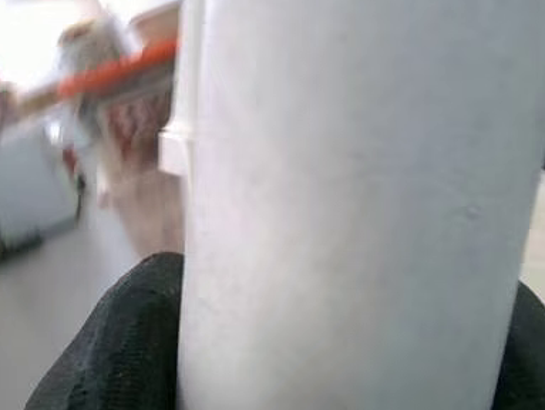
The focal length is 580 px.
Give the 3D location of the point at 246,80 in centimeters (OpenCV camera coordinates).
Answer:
(-0.3, -1.2, 5.8)

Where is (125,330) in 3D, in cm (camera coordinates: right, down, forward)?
(-1.7, 1.4, 6.7)

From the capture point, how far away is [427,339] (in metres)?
0.06

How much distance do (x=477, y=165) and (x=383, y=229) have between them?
11 mm

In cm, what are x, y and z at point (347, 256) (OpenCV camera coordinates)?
(0.7, 0.5, 5.5)

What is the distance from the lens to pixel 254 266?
58 millimetres

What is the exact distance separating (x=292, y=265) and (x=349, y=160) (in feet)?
0.04

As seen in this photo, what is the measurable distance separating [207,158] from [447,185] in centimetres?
2.4

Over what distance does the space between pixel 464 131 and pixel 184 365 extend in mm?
38

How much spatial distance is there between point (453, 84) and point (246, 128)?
0.065ft

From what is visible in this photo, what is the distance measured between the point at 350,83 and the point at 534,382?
3.7 cm

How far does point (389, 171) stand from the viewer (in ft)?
0.18

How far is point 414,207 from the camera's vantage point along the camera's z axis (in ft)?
0.18

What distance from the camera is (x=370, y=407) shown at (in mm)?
57

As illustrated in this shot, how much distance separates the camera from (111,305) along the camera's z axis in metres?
0.07

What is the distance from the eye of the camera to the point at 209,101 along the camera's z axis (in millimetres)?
61

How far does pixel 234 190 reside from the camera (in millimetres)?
58

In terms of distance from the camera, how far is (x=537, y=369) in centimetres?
6.4
